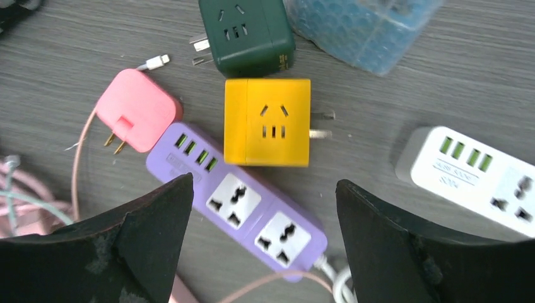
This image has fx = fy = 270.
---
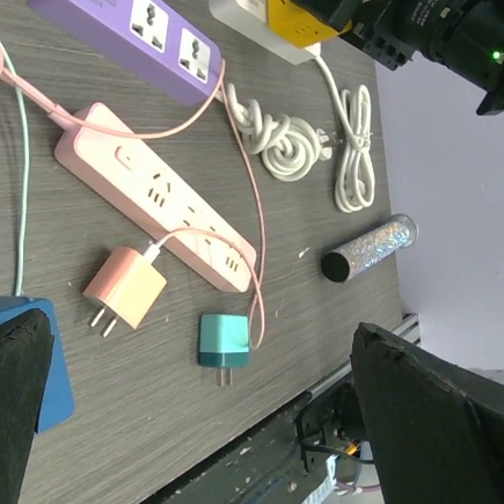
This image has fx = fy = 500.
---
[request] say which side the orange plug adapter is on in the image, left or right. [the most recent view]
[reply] left
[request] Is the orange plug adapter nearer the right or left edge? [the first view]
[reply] left
